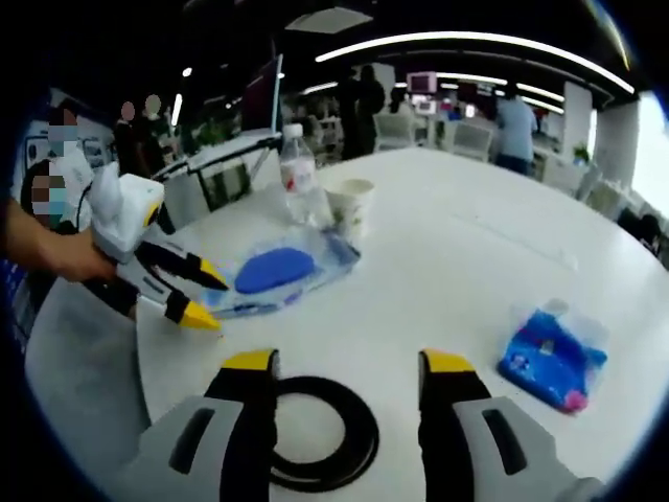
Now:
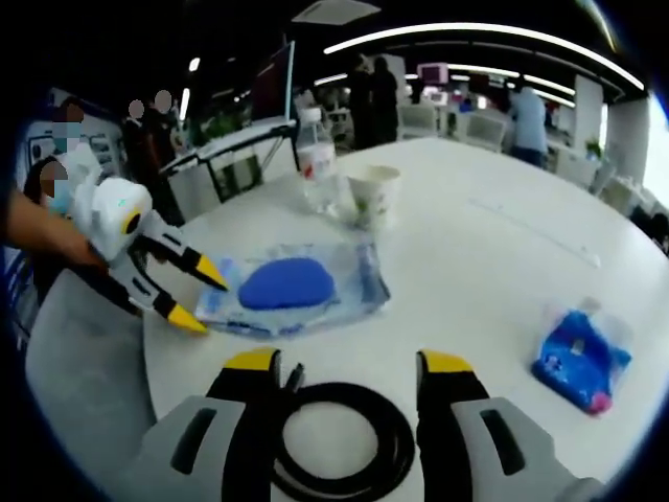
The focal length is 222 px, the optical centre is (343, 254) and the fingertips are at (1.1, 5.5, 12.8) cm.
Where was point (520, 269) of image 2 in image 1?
[491, 274]
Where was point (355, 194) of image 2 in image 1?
[332, 205]
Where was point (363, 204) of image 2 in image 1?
[339, 215]
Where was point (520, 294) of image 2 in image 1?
[489, 297]
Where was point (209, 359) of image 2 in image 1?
[201, 357]
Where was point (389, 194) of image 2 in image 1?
[364, 205]
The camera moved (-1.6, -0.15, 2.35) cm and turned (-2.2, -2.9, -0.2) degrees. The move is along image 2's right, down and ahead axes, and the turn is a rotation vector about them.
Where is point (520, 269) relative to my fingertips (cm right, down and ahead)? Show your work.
In image 1: (491, 274)
Lens distortion: too large to triangulate
Depth by eye ≈ 22.2 cm
Right of the camera ≈ 23.1 cm
Down from the camera ≈ 1.9 cm
From the fingertips = (right, down, depth) − fingertips = (23.1, 1.9, 22.2) − (1.1, 5.5, 12.8) = (22.0, -3.6, 9.4) cm
If I closed now, would that point be between the fingertips? no
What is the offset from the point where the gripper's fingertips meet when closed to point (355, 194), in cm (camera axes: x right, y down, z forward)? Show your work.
In image 1: (332, 205)
Lens distortion: small
Corrected for the turn = (332, 205) rotated by (2.2, 2.9, 0.2) degrees = (343, 196)
Parallax in x = 343 − 355 = -12 px
Pixels from centre = 343 − 343 = 0 px
Depth = (focal length × move right − pixels from centre × move ahead) ÷ parallax = (222 × (-1.6) − 0 × 2.35) ÷ (-12) = (-355.2 − 0) ÷ (-12) = -355.2 ÷ (-12) = 29.6 cm
Right of the camera ≈ 1.7 cm
Down from the camera ≈ -8.3 cm
From the fingertips = (right, down, depth) − fingertips = (1.7, -8.3, 29.6) − (1.1, 5.5, 12.8) = (0.6, -13.8, 16.8) cm
If I closed now, would that point be between the fingertips? no
